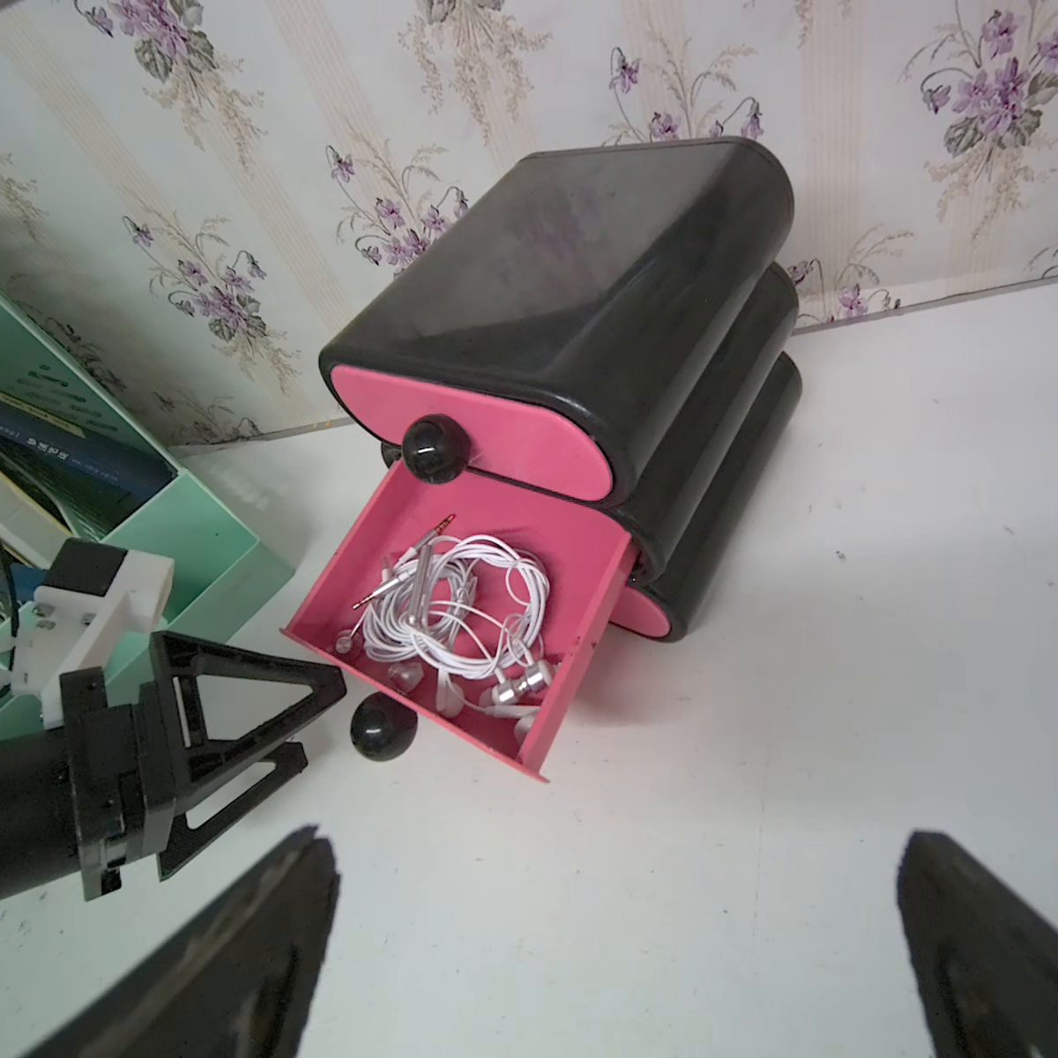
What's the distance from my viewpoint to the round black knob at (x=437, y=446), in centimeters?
27.0
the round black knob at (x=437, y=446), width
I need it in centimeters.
3.0
